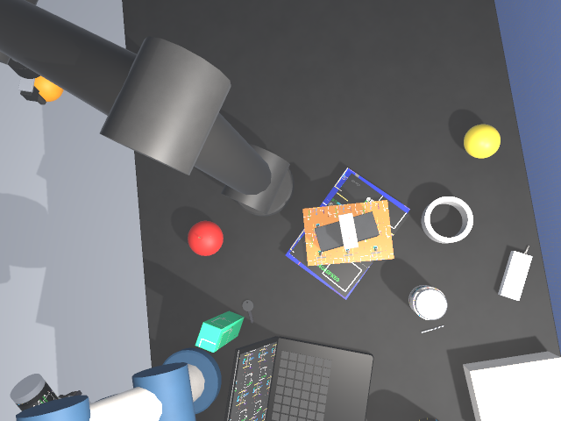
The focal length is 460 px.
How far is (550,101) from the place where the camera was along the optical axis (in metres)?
1.16

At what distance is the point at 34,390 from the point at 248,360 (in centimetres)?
45.1

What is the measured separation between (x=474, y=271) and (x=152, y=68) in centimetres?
79.3

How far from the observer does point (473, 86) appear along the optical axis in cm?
101.4

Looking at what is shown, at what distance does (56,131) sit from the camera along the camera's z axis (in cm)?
190.2

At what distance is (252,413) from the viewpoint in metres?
0.92

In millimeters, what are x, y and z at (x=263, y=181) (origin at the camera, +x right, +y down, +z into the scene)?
(-33, -56, 875)

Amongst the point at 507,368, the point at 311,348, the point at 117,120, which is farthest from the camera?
the point at 311,348

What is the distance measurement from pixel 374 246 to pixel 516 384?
1.235 feet

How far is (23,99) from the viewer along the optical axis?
6.373 feet

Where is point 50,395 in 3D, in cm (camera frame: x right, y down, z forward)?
(-48.6, 39.0, 96.2)

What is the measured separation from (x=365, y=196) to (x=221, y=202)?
33.7cm

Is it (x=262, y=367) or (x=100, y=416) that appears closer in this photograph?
(x=100, y=416)

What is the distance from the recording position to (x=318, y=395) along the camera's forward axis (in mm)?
986

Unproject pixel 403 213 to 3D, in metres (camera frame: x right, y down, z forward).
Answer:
(0.264, 0.007, 0.976)

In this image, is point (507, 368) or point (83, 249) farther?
point (83, 249)

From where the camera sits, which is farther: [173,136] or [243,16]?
[243,16]

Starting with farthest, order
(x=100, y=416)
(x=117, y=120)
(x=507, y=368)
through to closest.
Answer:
(x=507, y=368), (x=100, y=416), (x=117, y=120)

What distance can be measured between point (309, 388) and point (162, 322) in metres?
0.37

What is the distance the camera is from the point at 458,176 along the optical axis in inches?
39.34

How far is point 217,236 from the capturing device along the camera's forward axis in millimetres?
1012

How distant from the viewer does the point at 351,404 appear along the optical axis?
973mm

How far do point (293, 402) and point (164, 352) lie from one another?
319 millimetres
